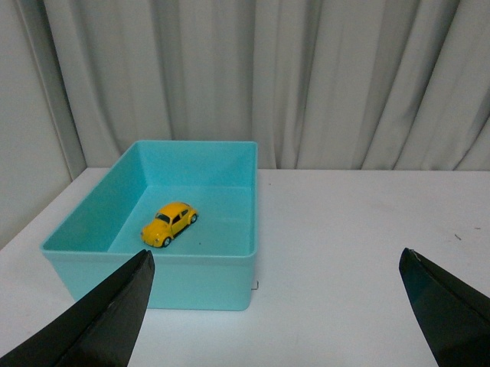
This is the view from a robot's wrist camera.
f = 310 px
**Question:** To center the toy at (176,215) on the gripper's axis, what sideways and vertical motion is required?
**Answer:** left 11.2 centimetres / down 20.0 centimetres

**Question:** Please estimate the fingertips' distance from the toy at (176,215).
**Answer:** 38.1 centimetres

